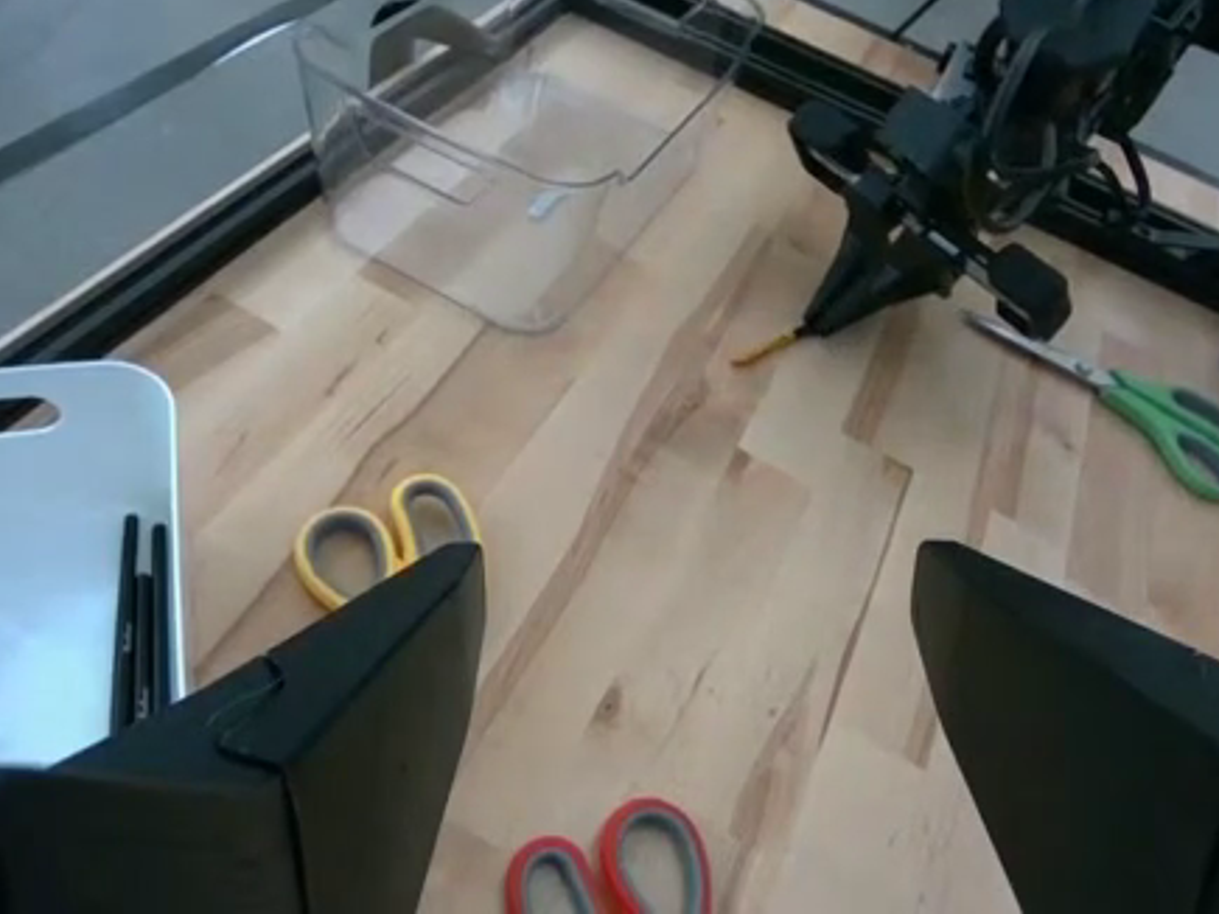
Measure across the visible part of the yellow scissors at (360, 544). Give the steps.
Real size ~ 7.5 cm
Edge pixels: (297, 575), (464, 494)
Apparent size = sqrt((464 - 297)**2 + (575 - 494)**2) = 186 px
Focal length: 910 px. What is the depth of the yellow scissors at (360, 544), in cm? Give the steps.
Distance from the camera = focal length * real size / apparent size = 910 * 7.5 / 186 = 36.7 cm
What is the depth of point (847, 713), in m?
0.382
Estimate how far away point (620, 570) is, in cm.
40.3
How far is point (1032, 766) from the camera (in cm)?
8.2
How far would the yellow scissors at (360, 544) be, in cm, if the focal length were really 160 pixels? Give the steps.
Distance from the camera = focal length * real size / apparent size = 160 * 7.5 / 186 = 6.5 cm
